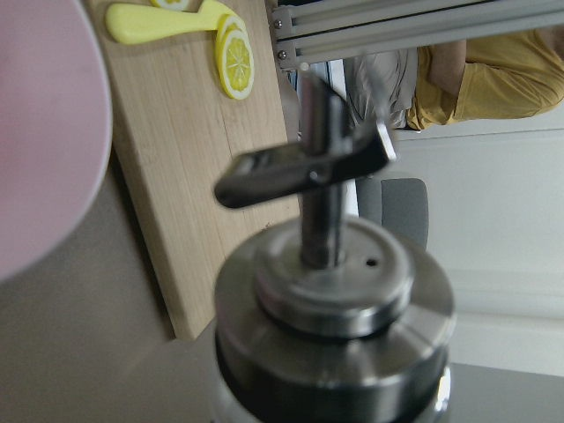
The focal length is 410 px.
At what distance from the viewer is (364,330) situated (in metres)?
0.140

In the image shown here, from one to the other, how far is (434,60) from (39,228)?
54.21 inches

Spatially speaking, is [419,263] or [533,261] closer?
[419,263]

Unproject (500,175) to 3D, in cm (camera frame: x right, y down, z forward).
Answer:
(118.6, -18.8, 221.7)

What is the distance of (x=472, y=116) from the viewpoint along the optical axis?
1.336m

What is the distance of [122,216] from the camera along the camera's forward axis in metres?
0.265

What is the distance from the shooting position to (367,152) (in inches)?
4.97

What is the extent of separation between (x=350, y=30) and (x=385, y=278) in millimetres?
363

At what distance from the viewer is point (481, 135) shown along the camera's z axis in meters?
2.176

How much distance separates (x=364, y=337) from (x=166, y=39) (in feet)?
0.780

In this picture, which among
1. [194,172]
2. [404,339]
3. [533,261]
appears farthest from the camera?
[533,261]

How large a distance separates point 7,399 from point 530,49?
145.4 cm

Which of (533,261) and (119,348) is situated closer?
(119,348)

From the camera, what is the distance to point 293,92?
1.671 ft

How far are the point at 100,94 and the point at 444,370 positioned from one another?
0.159m

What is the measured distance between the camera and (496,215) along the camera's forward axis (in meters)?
2.302

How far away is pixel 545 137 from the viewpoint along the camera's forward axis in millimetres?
2071

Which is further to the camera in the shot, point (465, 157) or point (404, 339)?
point (465, 157)

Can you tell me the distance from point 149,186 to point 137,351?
112 millimetres

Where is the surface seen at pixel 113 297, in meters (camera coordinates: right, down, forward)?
(-0.107, 0.055, 0.257)

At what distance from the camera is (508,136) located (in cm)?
212.8

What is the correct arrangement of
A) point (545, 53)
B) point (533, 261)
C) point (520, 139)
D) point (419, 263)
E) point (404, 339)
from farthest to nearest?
point (533, 261), point (520, 139), point (545, 53), point (419, 263), point (404, 339)

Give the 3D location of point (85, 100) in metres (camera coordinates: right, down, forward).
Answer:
(-0.050, -0.028, 0.103)
